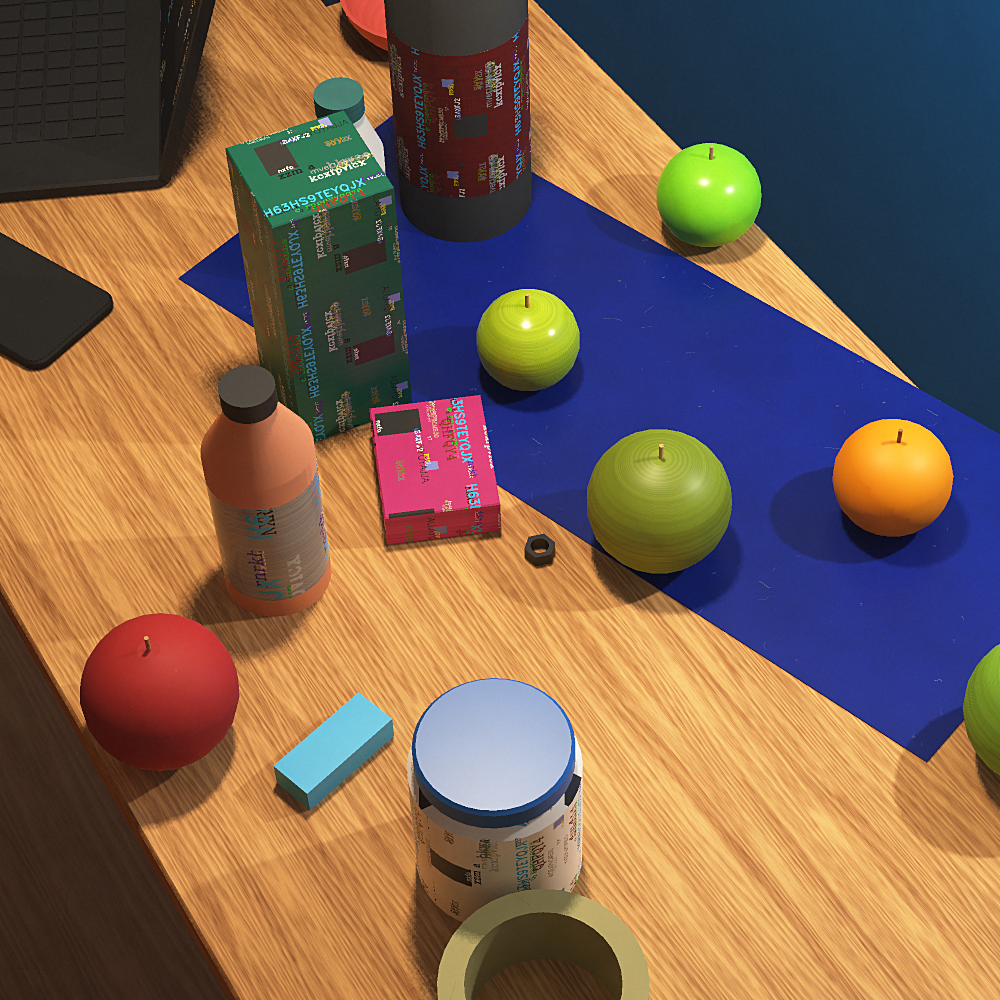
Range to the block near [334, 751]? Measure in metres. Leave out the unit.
1.18
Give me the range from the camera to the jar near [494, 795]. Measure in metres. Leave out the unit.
1.05
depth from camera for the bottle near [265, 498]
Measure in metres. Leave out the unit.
1.18
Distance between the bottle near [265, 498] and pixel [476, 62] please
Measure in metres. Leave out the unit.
0.33
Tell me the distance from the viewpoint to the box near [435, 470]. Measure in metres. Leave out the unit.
1.29
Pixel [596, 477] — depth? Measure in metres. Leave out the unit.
1.24
